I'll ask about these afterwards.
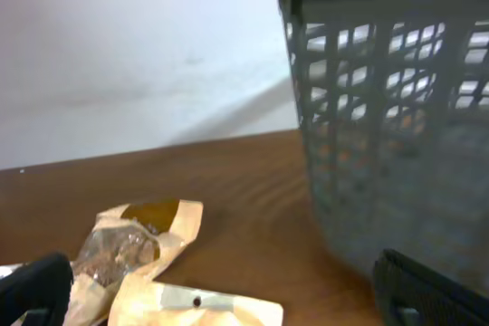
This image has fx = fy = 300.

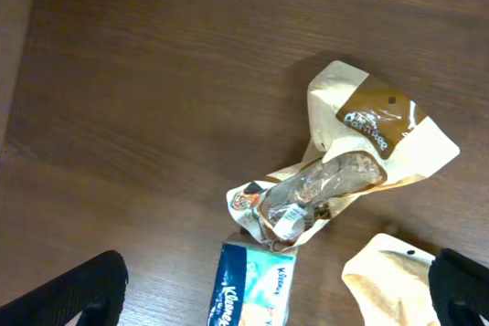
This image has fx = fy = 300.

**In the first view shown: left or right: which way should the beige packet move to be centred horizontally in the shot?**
Right.

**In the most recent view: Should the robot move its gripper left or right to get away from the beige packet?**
Left.

